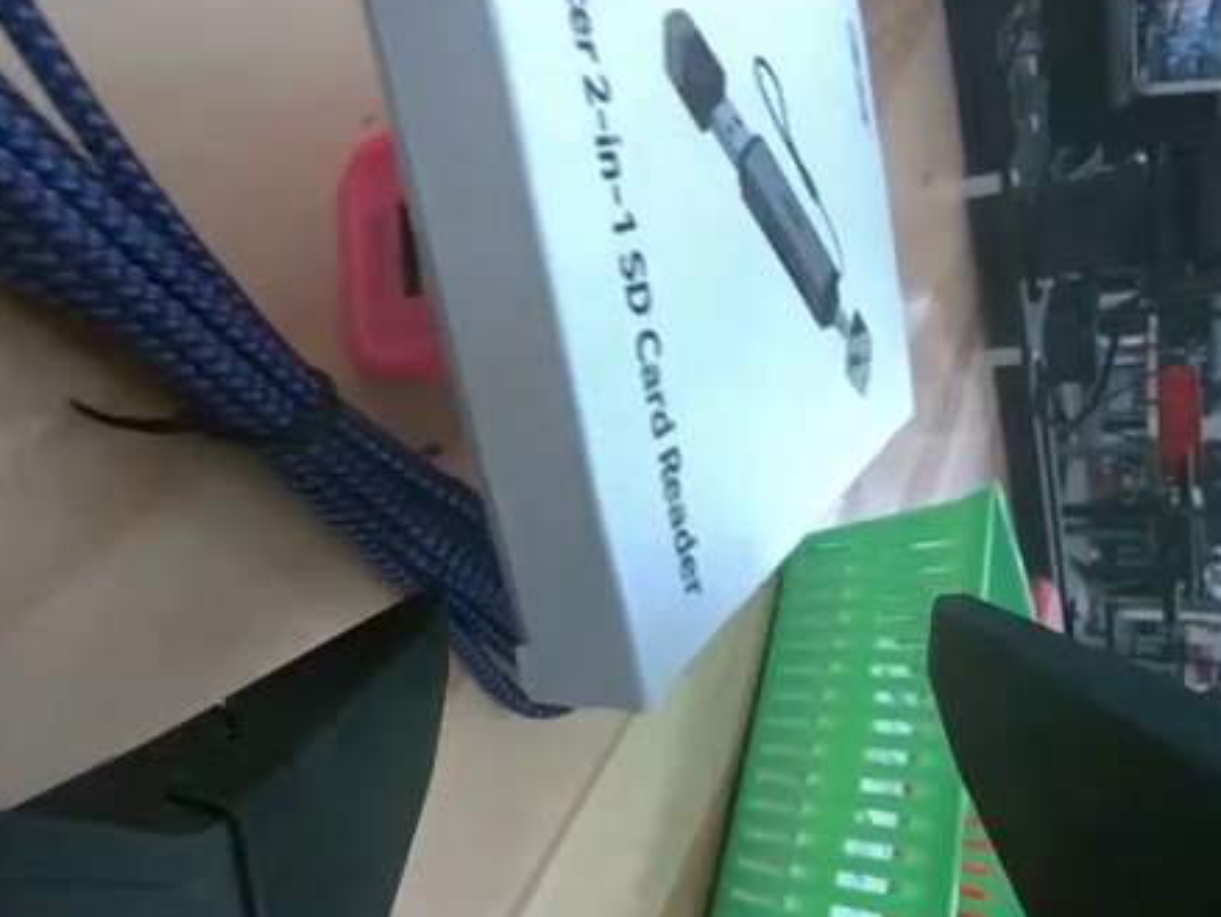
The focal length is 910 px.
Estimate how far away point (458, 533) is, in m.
0.12
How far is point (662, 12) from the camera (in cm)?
9.8
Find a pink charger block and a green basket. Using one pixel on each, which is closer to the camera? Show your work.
Pink charger block: at (386, 299), depth ≈ 11.9 cm
Green basket: at (862, 882), depth ≈ 19.2 cm
Comparison: 11.9 < 19.2
Closer to the camera: pink charger block
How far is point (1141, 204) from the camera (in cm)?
48.9
